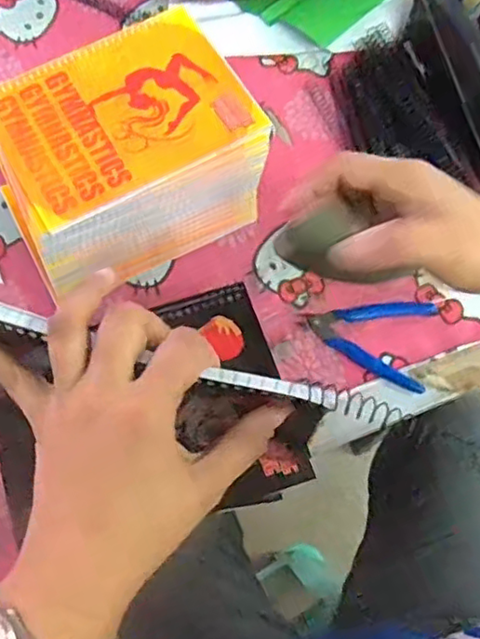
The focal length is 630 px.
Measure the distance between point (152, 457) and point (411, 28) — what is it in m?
0.54

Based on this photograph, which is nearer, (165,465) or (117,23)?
(165,465)

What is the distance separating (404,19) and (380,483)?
1.554 ft

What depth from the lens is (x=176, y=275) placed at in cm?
58.9

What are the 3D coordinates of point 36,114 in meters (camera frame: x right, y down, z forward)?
(-0.165, -0.166, 0.508)

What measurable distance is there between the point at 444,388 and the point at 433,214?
25.8 cm

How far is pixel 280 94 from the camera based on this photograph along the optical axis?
66.7cm

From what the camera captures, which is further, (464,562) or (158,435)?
(464,562)

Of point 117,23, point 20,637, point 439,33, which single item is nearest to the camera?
point 20,637

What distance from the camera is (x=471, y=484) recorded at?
0.62m

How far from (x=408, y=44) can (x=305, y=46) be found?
104 mm

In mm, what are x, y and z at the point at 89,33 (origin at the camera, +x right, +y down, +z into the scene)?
(-162, -309, 682)

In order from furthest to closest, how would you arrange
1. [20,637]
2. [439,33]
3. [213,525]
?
[439,33] → [213,525] → [20,637]

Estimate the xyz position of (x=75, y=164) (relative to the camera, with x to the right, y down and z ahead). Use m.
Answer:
(-0.129, -0.122, 0.491)

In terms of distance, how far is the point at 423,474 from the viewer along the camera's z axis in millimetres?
632

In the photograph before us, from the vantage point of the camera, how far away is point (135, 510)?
25.9 centimetres

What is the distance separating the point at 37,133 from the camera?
50.1 cm

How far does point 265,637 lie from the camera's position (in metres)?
0.52

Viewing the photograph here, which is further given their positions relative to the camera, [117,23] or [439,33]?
[117,23]

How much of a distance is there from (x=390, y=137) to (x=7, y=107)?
0.36m

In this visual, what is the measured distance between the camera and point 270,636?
0.53 meters

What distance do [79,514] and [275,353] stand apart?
32.2 cm

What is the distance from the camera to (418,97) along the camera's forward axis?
2.076 ft
